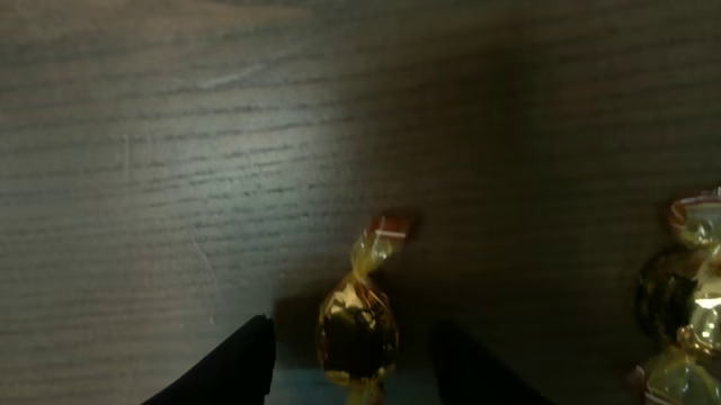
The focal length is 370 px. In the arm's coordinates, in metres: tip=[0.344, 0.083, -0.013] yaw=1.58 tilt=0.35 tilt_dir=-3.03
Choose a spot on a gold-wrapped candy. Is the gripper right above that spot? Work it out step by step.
Gold-wrapped candy: pixel (359, 326)
Going straight down, the gripper lands at: (359, 319)
Error right in the image ≈ 0.000 m
Error up in the image ≈ 0.003 m
Image right, in the arm's axes = (cos(yaw), sin(yaw)) = (cos(1.58), sin(1.58)) = (-0.009, 1.000)
Image up, in the arm's axes = (-sin(yaw), cos(yaw)) = (-1.000, -0.009)
Move = error right × image right + error up × image up = 0.000 × (-0.009, 1.000) + 0.003 × (-1.000, -0.009) = (-0.003, 0.000) m
Target = tip + move = (0.344, 0.083) + (-0.003, 0.000) = (0.341, 0.083) m
Length of the move = √((-0.003)² + 0.000²) = 0.003 m
Lined up (within 0.02 m)? 0.003 < 0.02, so yes
